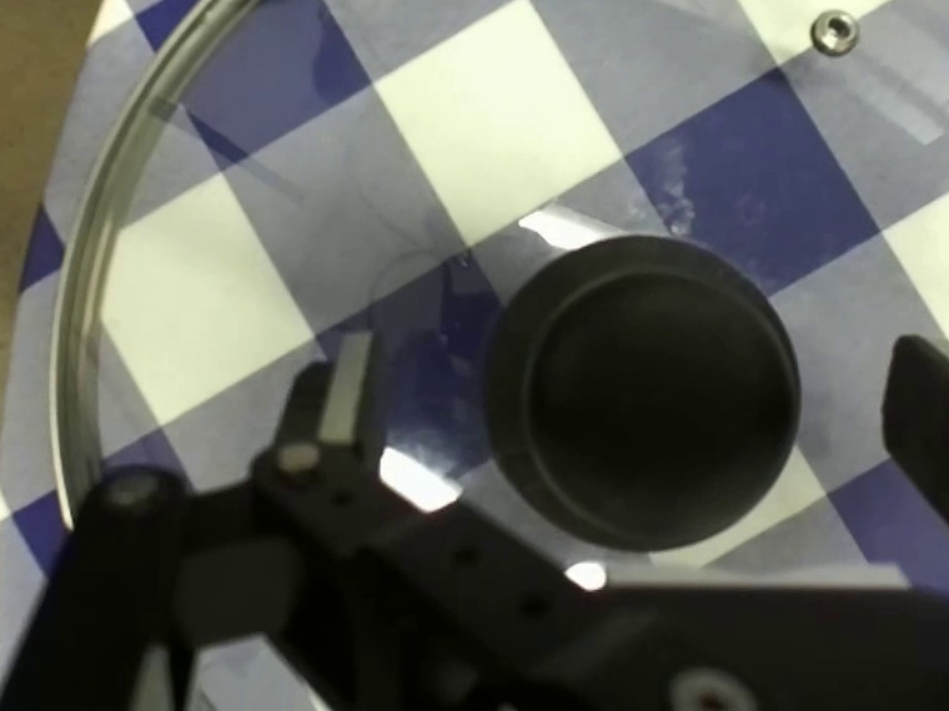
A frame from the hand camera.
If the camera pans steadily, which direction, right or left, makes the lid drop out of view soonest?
Left.
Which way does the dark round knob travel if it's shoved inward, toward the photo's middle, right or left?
Left.
